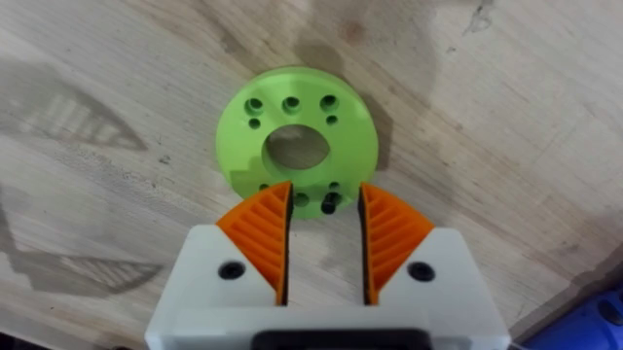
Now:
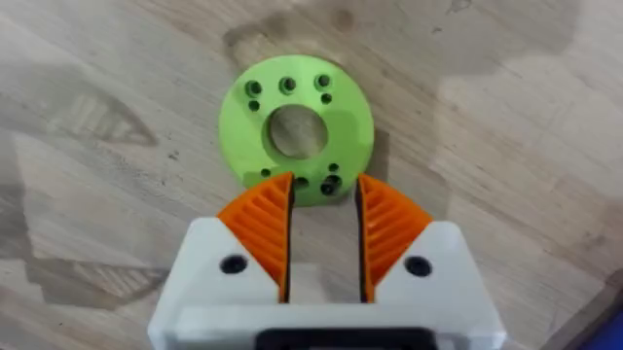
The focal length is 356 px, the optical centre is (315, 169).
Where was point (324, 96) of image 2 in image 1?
[330, 118]
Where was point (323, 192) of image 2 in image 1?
[324, 210]
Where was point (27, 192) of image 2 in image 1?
[4, 189]
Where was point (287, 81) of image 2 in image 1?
[291, 100]
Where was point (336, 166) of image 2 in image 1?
[337, 184]
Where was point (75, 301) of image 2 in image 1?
[66, 290]
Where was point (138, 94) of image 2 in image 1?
[123, 97]
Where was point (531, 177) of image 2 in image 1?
[521, 194]
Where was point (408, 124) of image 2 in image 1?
[410, 141]
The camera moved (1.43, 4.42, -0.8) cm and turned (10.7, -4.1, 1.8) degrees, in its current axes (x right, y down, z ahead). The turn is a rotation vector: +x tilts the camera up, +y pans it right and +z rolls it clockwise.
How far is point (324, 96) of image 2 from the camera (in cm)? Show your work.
In image 1: (330, 118)
Lens distortion: small
With the camera's turn undone = (330, 118) rotated by (-10.7, 4.1, -1.8) degrees = (355, 184)
Shift in y = 184 - 96 = 88 px
Pixels from centre = 184 - 169 = 15 px
Depth = (focal length * move down - pixels from centre * move ahead) / shift = (356 * 4.42 - 15 * (-0.8)) / 88 = (1573.52 - (-12)) / 88 = 1585.52 / 88 = 18.0 cm
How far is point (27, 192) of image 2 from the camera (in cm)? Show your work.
In image 1: (4, 189)
Lens distortion: small
With the camera's turn undone = (4, 189) rotated by (-10.7, 4.1, -1.8) degrees = (40, 263)
Shift in y = 263 - 192 = 71 px
Pixels from centre = 263 - 169 = 94 px
Depth = (focal length * move down - pixels from centre * move ahead) / shift = (356 * 4.42 - 94 * (-0.8)) / 71 = (1573.52 - (-75.2)) / 71 = 1648.72 / 71 = 23.2 cm
